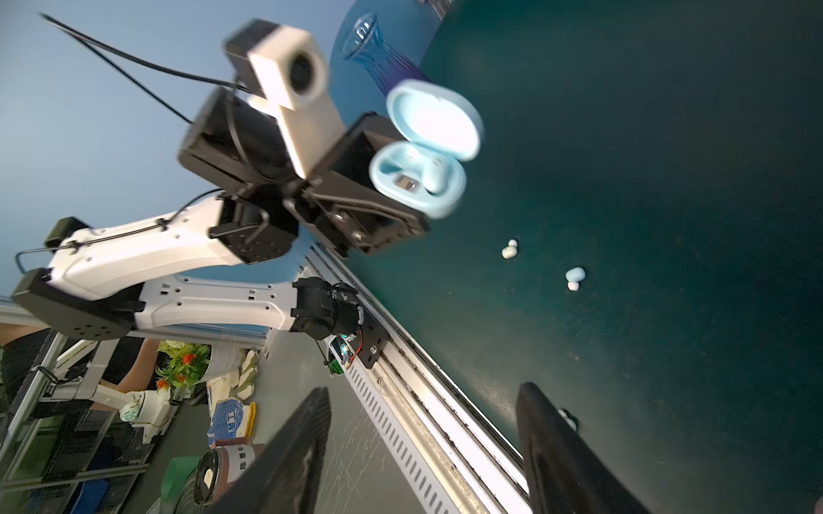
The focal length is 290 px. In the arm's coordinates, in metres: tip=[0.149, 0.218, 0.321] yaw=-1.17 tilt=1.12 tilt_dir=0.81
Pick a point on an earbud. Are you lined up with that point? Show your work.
Earbud: pixel (435, 174)
Spot straight below the gripper: (602, 412)
Error right in the image ~ -0.001 m
Error up in the image ~ 0.100 m
Image right, in the arm's axes = (cos(yaw), sin(yaw)) = (cos(-1.17), sin(-1.17)) = (0.390, -0.921)
Image up, in the arm's axes = (-sin(yaw), cos(yaw)) = (0.921, 0.390)
Move = error right * image right + error up * image up = -0.001 * (0.390, -0.921) + 0.100 * (0.921, 0.390) = (0.092, 0.040) m
Target = tip + move = (0.149, 0.218) + (0.092, 0.040) = (0.241, 0.258) m
Distance to move = sqrt(0.092**2 + 0.040**2) = 0.100 m
Lined up (within 0.02 m)? 0.100 >= 0.02, so no
